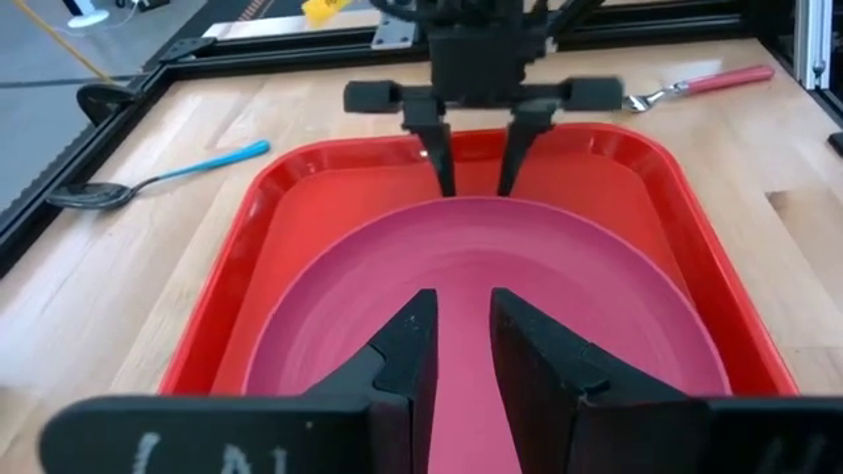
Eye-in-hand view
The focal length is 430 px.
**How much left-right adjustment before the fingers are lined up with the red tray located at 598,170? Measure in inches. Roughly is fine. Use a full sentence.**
For the fingers to line up with the red tray located at 598,170, the hand should shift 5 inches right.

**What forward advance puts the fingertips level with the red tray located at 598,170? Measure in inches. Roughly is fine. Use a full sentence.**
The approach depth from the fingertips to the red tray located at 598,170 is about 10 inches.

